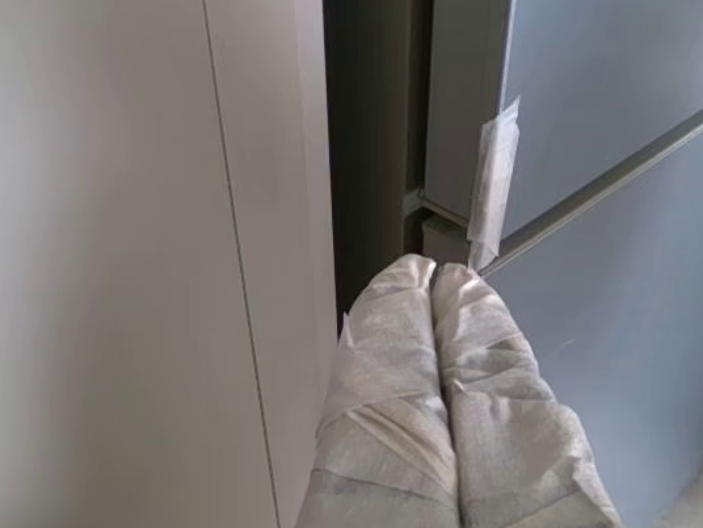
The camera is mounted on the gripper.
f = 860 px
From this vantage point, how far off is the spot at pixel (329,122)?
That's 503 millimeters.
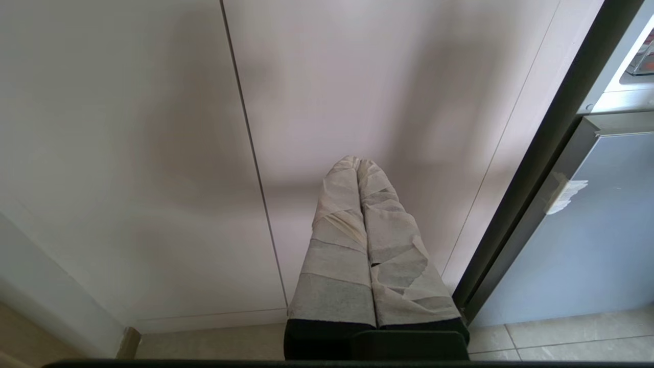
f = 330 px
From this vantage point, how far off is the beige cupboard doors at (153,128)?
That's 528 millimeters.
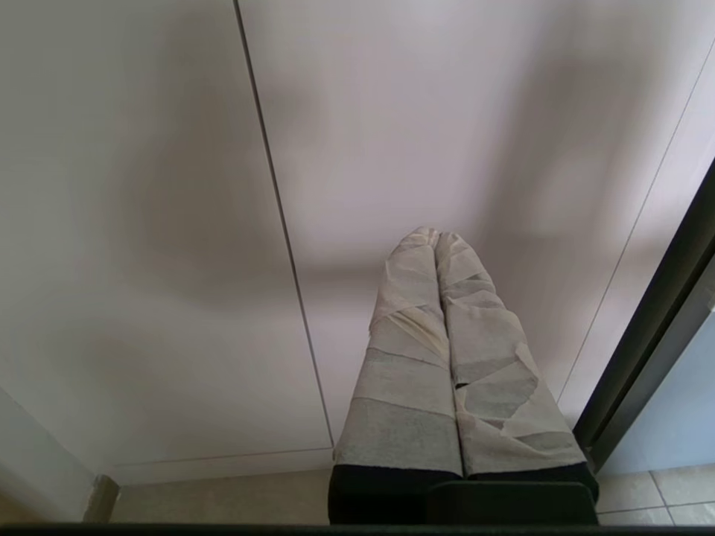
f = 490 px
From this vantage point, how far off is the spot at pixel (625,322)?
That's 788 millimeters.
